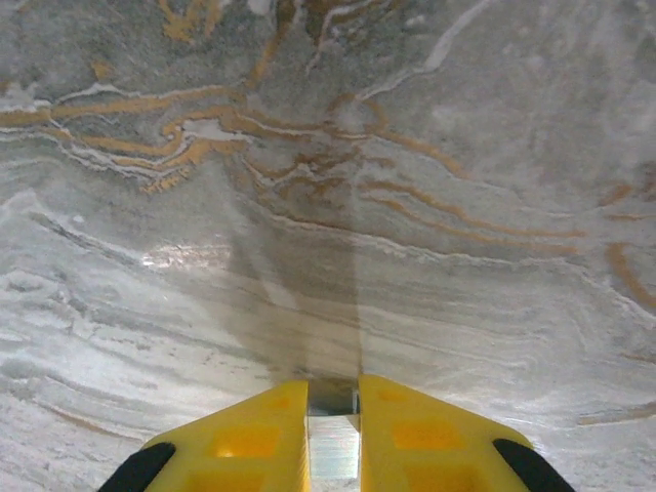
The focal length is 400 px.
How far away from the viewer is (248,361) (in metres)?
0.092

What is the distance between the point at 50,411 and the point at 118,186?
0.228 feet

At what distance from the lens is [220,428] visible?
7.1 centimetres

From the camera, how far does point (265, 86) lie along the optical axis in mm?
64

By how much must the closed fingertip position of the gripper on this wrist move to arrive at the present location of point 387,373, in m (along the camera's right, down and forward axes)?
(0.013, -0.006, -0.001)

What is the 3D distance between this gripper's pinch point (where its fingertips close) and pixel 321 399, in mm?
5

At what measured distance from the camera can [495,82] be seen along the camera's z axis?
0.063 m

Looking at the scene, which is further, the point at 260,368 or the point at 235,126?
the point at 260,368

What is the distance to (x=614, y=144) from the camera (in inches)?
2.63

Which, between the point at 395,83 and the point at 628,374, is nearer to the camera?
the point at 395,83

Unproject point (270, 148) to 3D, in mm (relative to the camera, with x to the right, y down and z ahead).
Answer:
(-10, -17, 69)

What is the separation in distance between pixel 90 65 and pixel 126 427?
0.290ft

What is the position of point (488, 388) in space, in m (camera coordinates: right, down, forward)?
(0.038, 0.034, 0.094)

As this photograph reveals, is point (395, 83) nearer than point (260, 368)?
Yes

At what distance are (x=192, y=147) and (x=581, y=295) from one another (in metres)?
0.081

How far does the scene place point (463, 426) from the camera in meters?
0.067

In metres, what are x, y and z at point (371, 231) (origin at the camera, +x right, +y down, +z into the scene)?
(0.008, -0.003, 0.076)

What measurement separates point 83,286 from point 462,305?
0.079m

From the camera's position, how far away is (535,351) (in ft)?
0.290

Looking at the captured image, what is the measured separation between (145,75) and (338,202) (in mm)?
38

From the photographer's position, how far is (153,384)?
0.316 ft

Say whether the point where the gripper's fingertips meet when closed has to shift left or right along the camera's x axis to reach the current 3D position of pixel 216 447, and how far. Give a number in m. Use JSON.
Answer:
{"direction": "left", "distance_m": 0.021}

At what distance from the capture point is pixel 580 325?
0.085m
